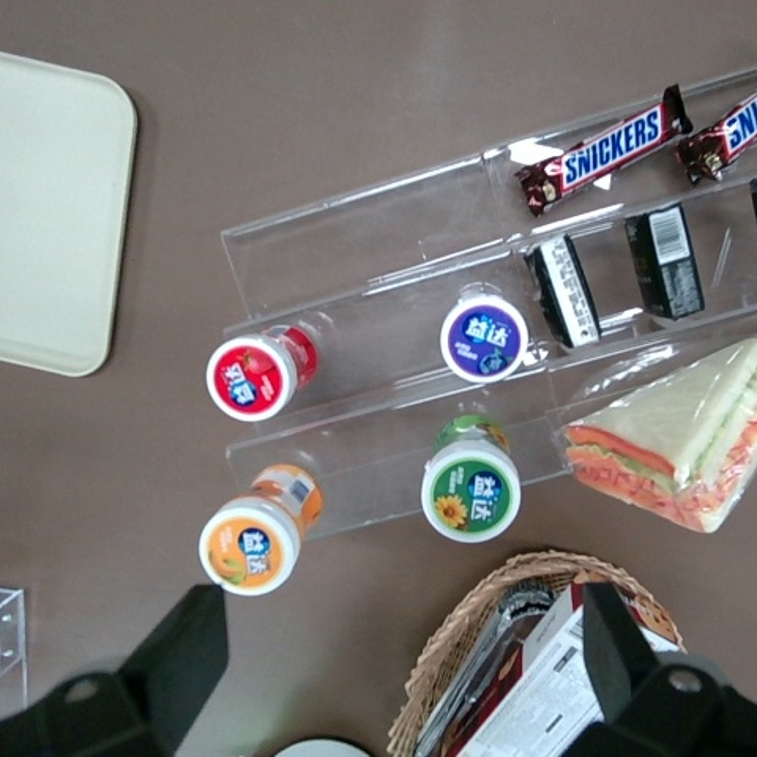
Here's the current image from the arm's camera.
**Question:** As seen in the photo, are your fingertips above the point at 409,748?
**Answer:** Yes.

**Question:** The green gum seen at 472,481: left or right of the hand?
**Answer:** Hmm, right.

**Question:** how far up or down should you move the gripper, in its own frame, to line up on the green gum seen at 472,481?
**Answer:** Move 2.6 centimetres down.

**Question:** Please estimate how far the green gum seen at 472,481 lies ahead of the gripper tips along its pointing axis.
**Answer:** About 17.8 centimetres along the axis.

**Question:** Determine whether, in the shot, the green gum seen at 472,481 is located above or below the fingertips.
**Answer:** In the shot, the green gum seen at 472,481 is above the fingertips.

